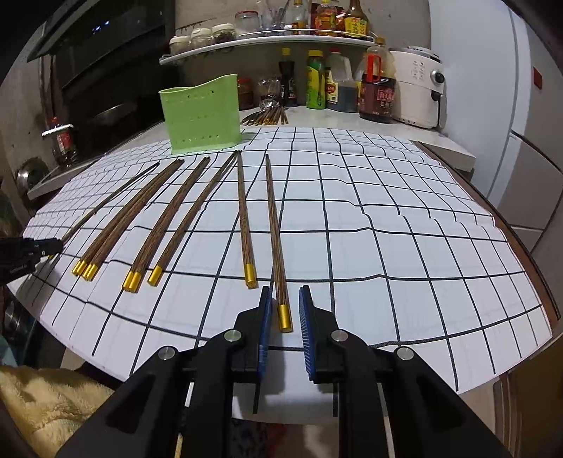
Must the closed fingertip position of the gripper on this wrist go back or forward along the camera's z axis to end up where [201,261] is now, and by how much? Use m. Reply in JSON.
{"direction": "forward", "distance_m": 0.030}

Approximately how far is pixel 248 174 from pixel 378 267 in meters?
0.19

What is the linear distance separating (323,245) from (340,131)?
0.38 meters

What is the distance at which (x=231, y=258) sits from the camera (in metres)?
0.16

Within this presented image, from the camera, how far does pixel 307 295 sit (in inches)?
4.37

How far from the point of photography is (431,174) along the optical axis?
27.7 centimetres

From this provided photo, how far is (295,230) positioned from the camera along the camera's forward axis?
0.18 m

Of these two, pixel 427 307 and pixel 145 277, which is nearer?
pixel 427 307

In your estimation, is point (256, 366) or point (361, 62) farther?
point (361, 62)

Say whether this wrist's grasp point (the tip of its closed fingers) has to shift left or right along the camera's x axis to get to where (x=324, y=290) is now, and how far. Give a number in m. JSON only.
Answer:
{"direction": "right", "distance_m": 0.024}

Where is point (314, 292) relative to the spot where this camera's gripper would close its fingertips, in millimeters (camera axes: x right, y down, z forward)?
(18, -3, 6)

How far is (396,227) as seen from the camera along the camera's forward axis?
6.94 inches

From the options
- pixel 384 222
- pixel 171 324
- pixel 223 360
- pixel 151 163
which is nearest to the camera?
pixel 223 360

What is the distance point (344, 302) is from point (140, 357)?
0.444ft

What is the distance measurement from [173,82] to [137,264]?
3.136ft

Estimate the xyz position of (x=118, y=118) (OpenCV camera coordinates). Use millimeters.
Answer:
(-658, -485, 564)

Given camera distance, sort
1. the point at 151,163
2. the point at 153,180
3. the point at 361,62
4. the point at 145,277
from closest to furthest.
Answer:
1. the point at 145,277
2. the point at 153,180
3. the point at 151,163
4. the point at 361,62

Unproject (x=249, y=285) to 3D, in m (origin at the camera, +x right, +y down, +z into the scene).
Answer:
(-0.023, 0.030, 0.141)

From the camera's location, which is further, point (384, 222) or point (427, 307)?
point (384, 222)

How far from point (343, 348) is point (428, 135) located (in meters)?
0.73

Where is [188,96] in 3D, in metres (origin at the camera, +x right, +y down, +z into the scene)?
(-0.165, -0.249, 0.286)

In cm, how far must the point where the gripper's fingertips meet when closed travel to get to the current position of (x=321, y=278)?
2.9

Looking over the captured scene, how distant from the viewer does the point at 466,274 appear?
0.14m

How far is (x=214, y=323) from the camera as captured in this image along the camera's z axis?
0.12 m

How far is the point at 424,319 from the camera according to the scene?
0.372 feet

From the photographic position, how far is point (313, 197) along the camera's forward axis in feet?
0.71

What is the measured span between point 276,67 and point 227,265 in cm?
84.8
